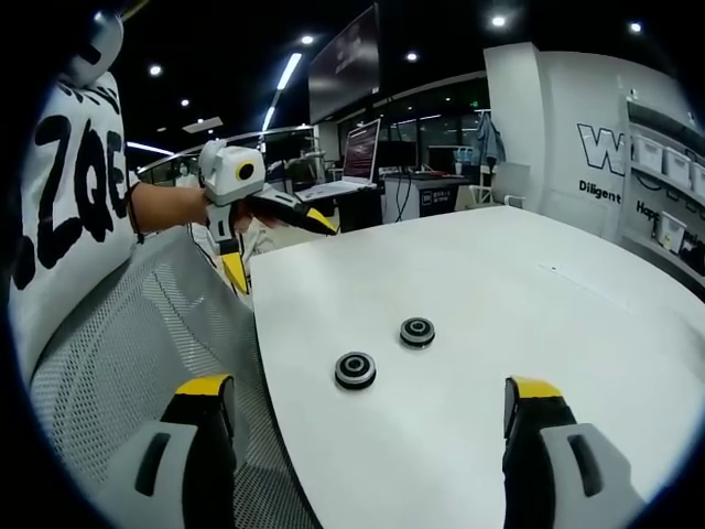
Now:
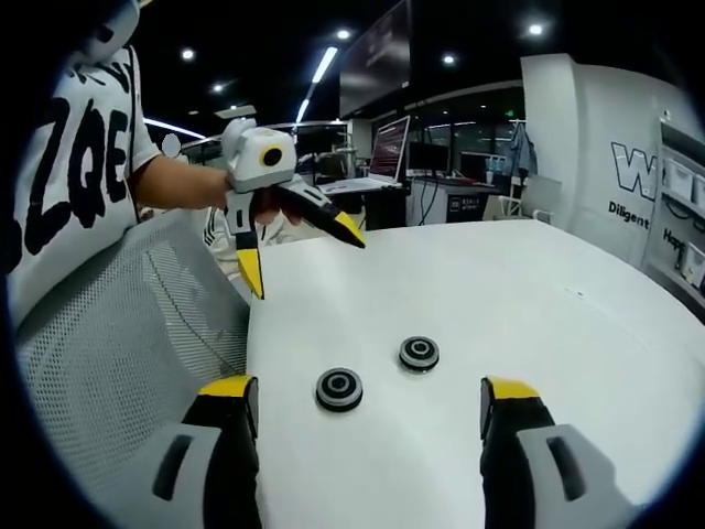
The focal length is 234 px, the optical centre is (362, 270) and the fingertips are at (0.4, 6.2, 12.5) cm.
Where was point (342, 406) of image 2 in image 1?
[359, 383]
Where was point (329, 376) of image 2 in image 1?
[346, 359]
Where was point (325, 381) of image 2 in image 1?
[342, 364]
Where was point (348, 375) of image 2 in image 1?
[361, 356]
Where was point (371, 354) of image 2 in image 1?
[374, 336]
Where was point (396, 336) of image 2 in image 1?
[393, 319]
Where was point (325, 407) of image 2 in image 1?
[344, 386]
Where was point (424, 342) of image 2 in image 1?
[421, 321]
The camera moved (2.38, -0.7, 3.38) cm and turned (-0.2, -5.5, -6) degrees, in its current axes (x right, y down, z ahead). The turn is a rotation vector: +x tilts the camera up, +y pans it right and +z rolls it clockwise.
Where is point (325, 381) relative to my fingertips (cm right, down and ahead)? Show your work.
Match in image 1: (342, 364)
Lens distortion: small
With the camera's turn undone = (342, 364) rotated by (0.2, 5.5, 6) degrees = (355, 361)
Shift in x = 355 − 325 = 30 px
Pixels from centre = 355 − 362 = -7 px
Depth = (focal length × move right − pixels from centre × move ahead) ÷ shift = (234 × 2.38 − (-7) × 3.38) ÷ 30 = (556.92 − (-23.66)) ÷ 30 = 580.58 ÷ 30 = 19.4 cm
Right of the camera ≈ -3.3 cm
Down from the camera ≈ 10.1 cm
Offset = (right, down, depth) − fingertips = (-3.3, 10.1, 19.4) − (0.4, 6.2, 12.5) = (-3.7, 3.9, 6.9) cm
If I closed now, would that point be between the fingertips? no
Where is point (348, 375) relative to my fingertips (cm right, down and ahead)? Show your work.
Match in image 1: (361, 356)
Lens distortion: small
With the camera's turn undone = (361, 356) rotated by (0.2, 5.5, 6) degrees = (374, 356)
Shift in x = 374 − 348 = 26 px
Pixels from centre = 374 − 362 = 12 px
Depth = (focal length × move right − pixels from centre × move ahead) ÷ shift = (234 × 2.38 − 12 × 3.38) ÷ 26 = (556.92 − 40.56) ÷ 26 = 516.36 ÷ 26 = 19.9 cm
Right of the camera ≈ -1.2 cm
Down from the camera ≈ 9.5 cm
Offset = (right, down, depth) − fingertips = (-1.2, 9.5, 19.9) − (0.4, 6.2, 12.5) = (-1.6, 3.3, 7.4) cm
If I closed now, would that point be between the fingertips? no
